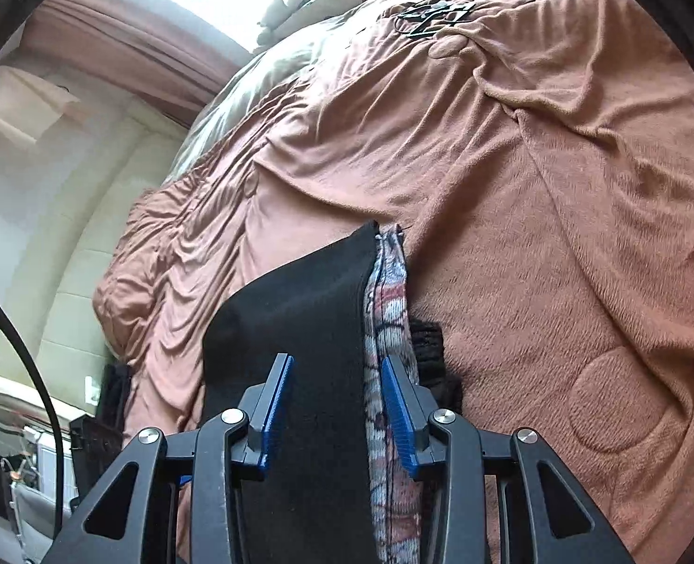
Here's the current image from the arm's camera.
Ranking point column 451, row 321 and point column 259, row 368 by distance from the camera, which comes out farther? Point column 259, row 368, I'd say.
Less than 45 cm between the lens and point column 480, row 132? Yes.
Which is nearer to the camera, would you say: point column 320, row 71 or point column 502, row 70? Point column 502, row 70 is closest.
